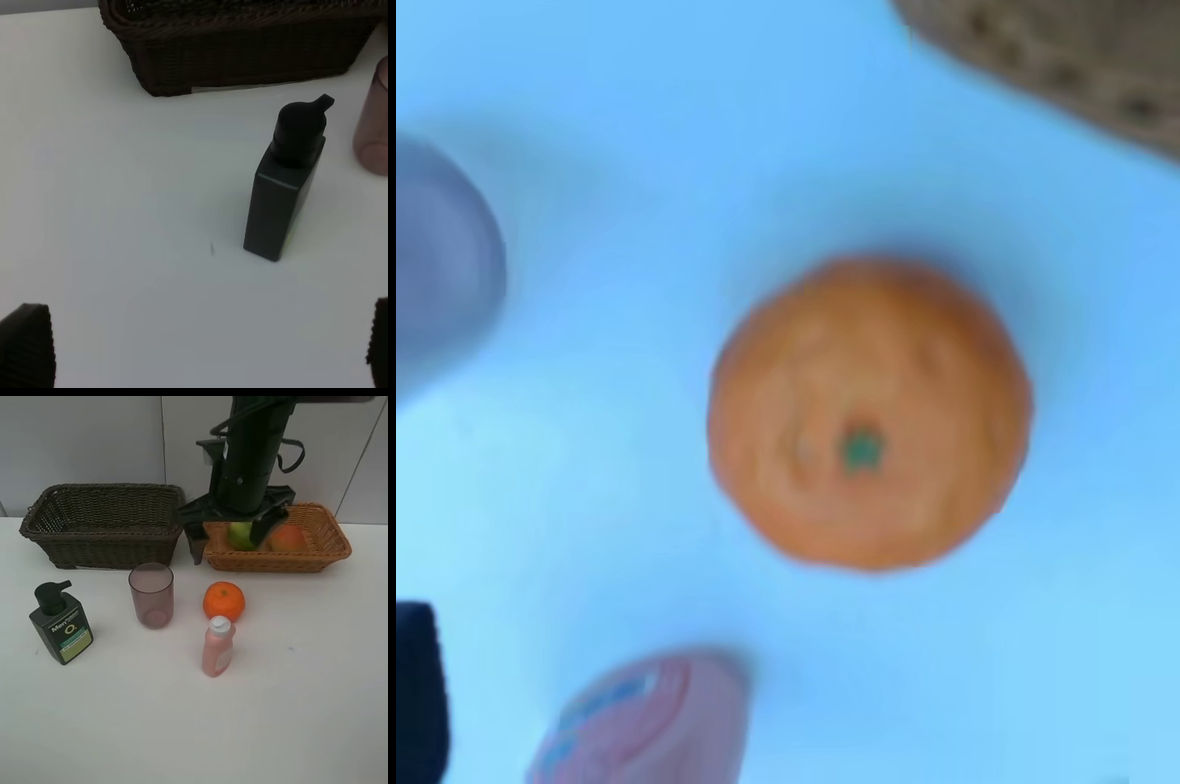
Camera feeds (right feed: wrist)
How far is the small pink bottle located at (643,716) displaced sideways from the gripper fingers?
Maybe 4.2 centimetres left.
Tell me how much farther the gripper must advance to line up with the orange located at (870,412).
Still 8.6 centimetres.
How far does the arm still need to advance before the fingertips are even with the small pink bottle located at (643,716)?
About 10.1 centimetres.
